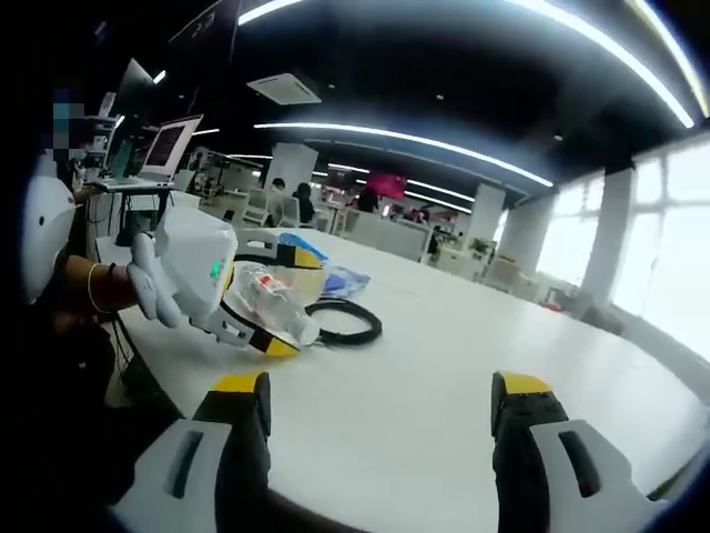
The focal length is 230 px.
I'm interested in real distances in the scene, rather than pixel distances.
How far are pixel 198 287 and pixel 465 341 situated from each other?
17.56 inches

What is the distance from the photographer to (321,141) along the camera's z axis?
499.0 centimetres

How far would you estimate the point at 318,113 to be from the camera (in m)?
3.797

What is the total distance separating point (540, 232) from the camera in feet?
13.210

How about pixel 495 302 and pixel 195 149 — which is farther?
pixel 195 149

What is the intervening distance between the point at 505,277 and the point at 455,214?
9.628 ft

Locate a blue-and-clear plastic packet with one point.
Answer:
(338,283)

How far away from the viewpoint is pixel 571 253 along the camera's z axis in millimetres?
2682

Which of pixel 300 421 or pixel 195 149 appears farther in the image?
pixel 195 149

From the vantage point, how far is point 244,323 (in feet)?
0.706

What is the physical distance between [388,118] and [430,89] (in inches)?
50.57

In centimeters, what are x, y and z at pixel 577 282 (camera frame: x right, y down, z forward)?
(272.1, 15.2, 236.2)

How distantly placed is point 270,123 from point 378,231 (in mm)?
4672

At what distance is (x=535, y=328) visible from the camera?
65.6cm

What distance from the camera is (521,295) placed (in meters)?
2.909

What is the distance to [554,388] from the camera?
303 mm

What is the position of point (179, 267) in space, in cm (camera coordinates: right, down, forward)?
(-12.4, -0.3, 10.9)

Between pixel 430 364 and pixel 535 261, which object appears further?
pixel 535 261
